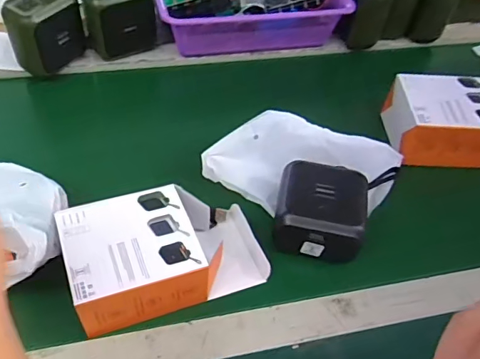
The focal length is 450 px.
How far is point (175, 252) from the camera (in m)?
0.388
